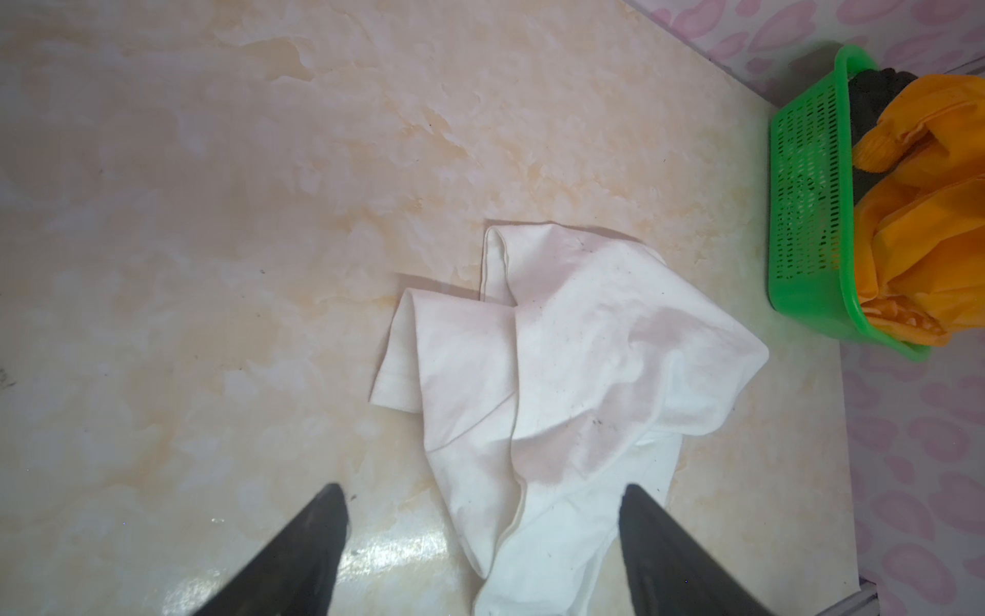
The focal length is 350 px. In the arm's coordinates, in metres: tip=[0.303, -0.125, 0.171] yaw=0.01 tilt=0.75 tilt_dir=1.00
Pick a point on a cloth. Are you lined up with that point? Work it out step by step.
Cloth: pixel (562, 379)
Where the gripper would land if lowered vertically: (370, 419)
Offset right in the picture ≈ 0.133 m
Offset up in the picture ≈ 0.024 m
Picture right, in the arm's axes = (cos(yaw), sin(yaw)) = (cos(0.01), sin(0.01)) = (1.000, 0.010)
Picture up, in the arm's axes = (-sin(yaw), cos(yaw)) = (-0.010, 1.000)
Move = offset right × picture right + offset up × picture up = 0.133 × (1.000, 0.010) + 0.024 × (-0.010, 1.000) = (0.133, 0.025) m
New position = tip + move = (0.303, -0.125) + (0.133, 0.025) = (0.436, -0.100) m
Length of the move = √(0.133² + 0.025²) = 0.135 m
Lined up (within 0.02 m)? 0.135 ≥ 0.02, so no
